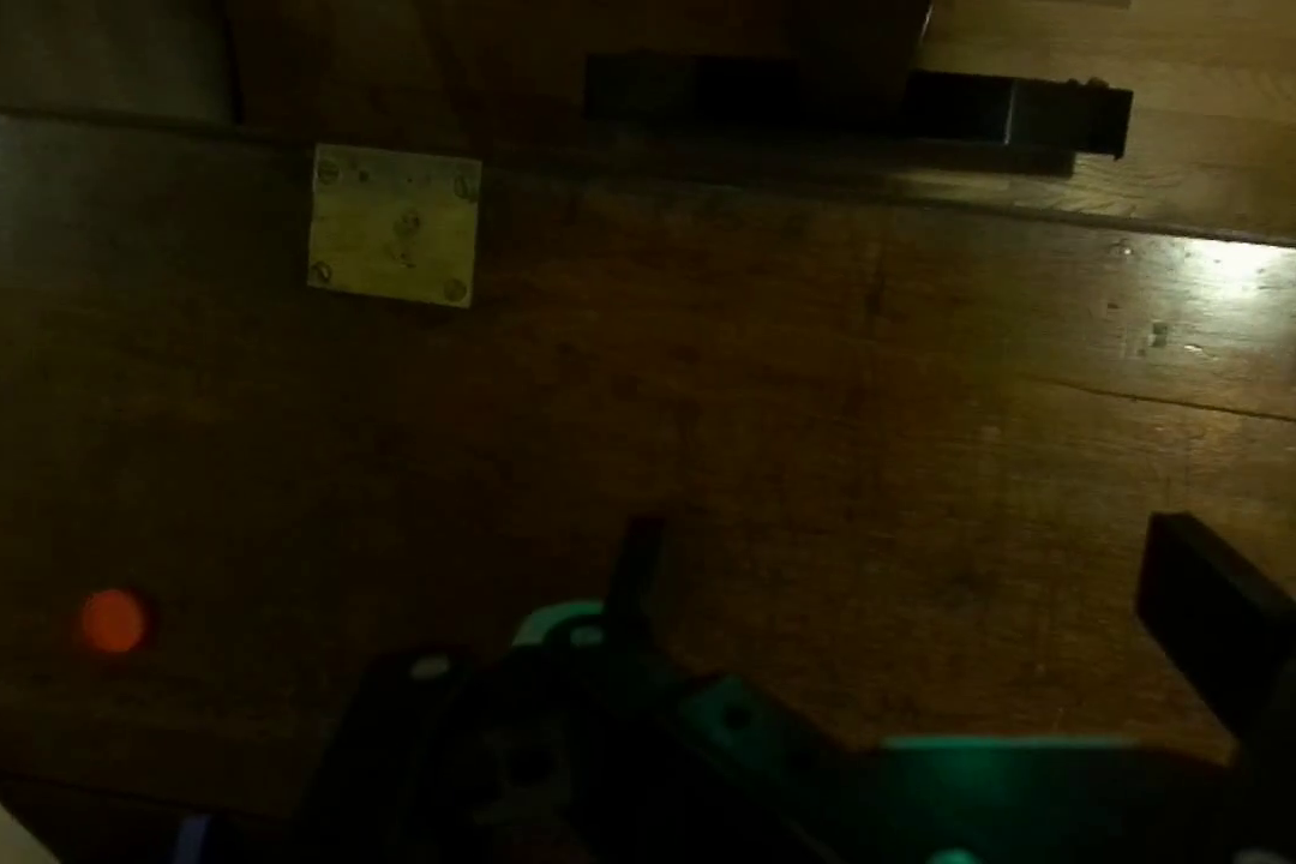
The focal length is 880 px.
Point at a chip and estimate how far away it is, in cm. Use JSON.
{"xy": [115, 622], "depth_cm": 43.6}
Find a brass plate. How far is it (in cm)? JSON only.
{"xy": [395, 225], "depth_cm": 40.4}
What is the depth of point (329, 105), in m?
1.170
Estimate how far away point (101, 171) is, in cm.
41.5
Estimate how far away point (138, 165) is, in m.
0.413
